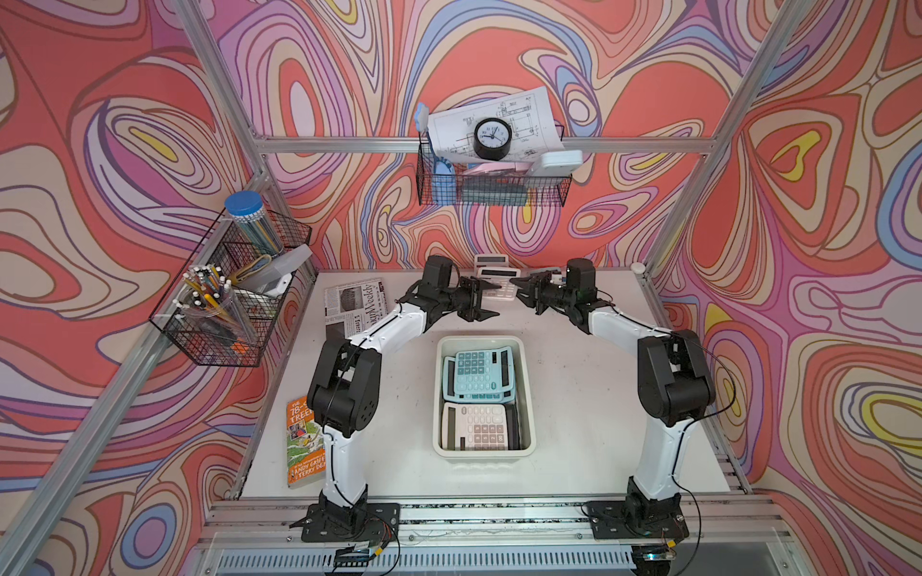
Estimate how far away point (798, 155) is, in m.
0.702
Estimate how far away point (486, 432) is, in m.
0.791
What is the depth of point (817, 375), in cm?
66.5
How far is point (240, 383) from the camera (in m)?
0.882
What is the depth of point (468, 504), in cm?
78.4
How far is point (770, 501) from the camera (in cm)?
78.1
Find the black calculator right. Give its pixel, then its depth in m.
(512, 416), 0.813 m
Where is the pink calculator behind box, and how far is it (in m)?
(465, 426), 0.798 m
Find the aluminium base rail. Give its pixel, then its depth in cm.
(429, 520), 76.4 cm
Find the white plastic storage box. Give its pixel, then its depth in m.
(483, 411), 0.820 m
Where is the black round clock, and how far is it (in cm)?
(493, 135), 79.9 cm
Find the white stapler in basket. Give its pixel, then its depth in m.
(273, 281), 0.737 m
